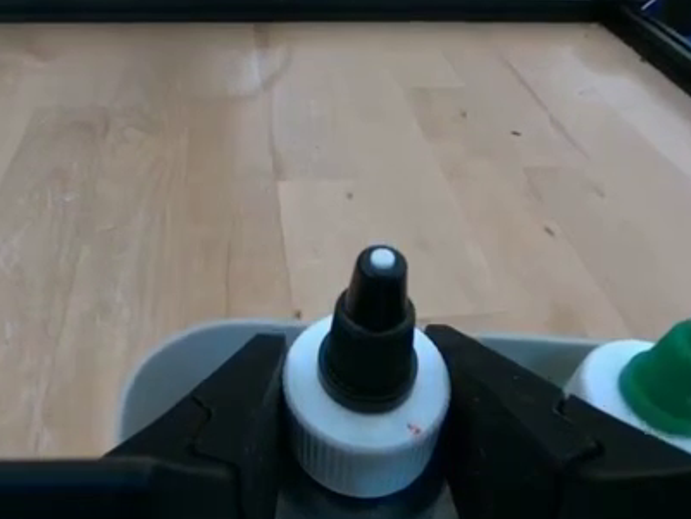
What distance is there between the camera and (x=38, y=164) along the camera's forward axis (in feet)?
0.929

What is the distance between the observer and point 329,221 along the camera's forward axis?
0.274 meters

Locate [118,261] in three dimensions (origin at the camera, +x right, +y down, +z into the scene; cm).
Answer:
(-10.2, 0.1, 24.2)

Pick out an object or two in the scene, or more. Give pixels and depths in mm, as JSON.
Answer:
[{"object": "white collar", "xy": [367, 433], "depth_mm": 71}]

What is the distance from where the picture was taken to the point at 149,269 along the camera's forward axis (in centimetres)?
24.0

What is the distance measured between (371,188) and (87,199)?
0.145m

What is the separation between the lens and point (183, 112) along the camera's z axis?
331 millimetres

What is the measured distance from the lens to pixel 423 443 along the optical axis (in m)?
0.074

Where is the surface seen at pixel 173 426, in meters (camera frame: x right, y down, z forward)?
(-0.021, 0.020, 0.065)

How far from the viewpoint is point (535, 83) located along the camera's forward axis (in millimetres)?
399

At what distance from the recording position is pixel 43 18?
39.8 cm

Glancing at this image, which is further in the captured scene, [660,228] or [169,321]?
[660,228]

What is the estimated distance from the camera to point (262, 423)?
74 mm

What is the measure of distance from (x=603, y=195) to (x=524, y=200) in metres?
0.047

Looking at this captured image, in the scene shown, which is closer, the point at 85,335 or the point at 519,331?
the point at 85,335

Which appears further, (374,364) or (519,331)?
(519,331)

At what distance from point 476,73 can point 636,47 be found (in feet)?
0.491

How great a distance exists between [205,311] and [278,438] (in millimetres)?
147
